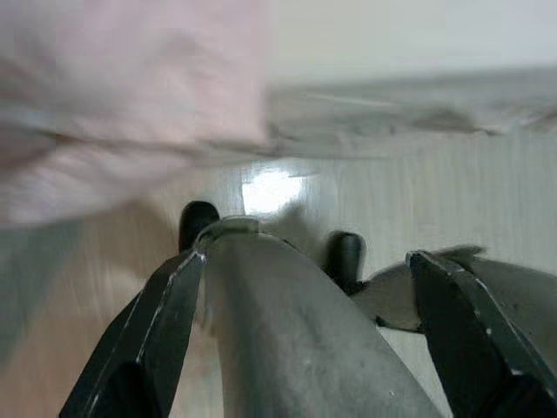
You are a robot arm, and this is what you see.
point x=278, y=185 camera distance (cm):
66.9
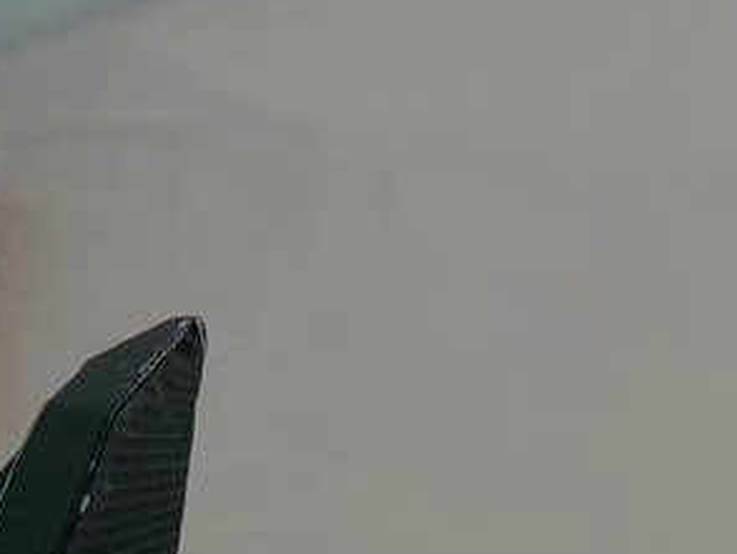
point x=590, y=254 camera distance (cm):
48.6
